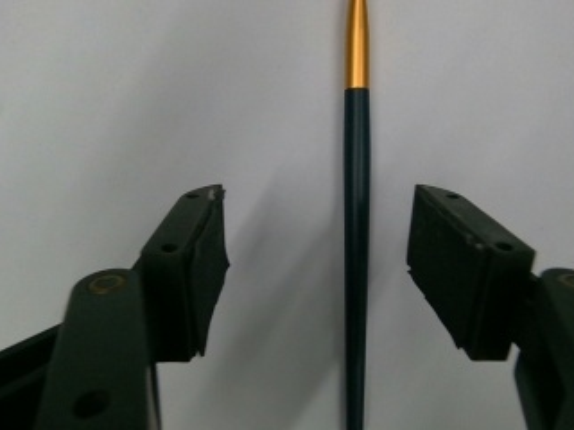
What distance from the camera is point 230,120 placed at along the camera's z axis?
4.79 inches

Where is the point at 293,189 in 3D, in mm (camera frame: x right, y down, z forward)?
(2, -8, 122)

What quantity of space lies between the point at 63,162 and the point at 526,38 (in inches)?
5.90

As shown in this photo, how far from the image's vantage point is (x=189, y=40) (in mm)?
121

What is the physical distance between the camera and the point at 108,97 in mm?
122

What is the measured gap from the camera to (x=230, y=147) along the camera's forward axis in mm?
122

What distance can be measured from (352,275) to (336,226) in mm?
16

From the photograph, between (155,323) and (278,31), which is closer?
(155,323)

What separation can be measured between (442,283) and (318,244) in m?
0.044

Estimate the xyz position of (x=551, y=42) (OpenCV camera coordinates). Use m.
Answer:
(0.082, -0.054, 0.119)

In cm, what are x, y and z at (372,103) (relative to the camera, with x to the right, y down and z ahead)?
(2.7, -3.5, 12.1)

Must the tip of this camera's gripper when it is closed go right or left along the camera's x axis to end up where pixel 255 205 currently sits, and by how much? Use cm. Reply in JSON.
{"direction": "left", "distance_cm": 2.1}

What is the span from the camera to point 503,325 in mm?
75

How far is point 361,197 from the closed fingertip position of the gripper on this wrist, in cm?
1.4

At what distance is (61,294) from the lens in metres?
0.125

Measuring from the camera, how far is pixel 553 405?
60 millimetres

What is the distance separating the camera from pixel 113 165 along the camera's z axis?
0.403 ft

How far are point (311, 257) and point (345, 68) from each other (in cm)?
6.0

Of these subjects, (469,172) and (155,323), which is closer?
(155,323)

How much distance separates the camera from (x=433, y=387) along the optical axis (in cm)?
12.3

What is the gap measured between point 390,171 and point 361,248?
0.026 metres

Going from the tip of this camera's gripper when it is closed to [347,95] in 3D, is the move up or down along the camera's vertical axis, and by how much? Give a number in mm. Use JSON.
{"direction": "up", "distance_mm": 38}

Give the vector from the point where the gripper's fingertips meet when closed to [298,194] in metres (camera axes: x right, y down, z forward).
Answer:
(-0.008, -0.009, 0.011)

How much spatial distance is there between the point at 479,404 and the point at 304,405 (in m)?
0.056
